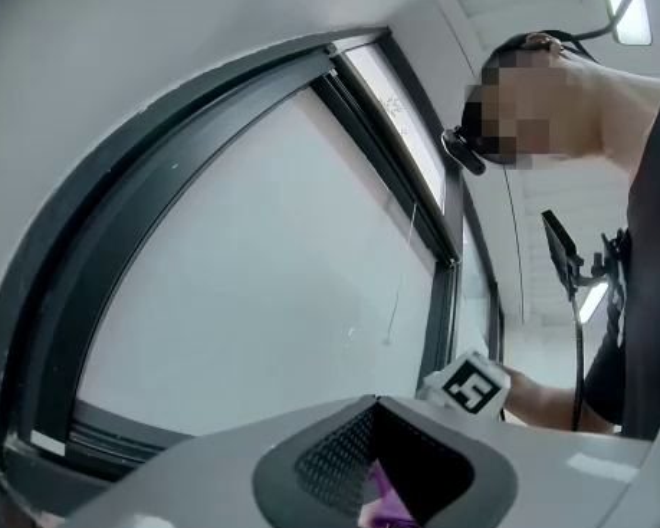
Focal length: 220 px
The real-world distance between pixel (393, 166) and pixel (376, 125) is approximately 12 cm.
The distance of pixel (281, 177) from pixel (341, 346) is about 37 cm.
Measured point to point, pixel (235, 344) and pixel (485, 180) are 179 cm apart.
The estimated depth of pixel (376, 125) from the camera is 53 cm.
Looking through the camera, pixel (341, 346) is about 46 cm away.
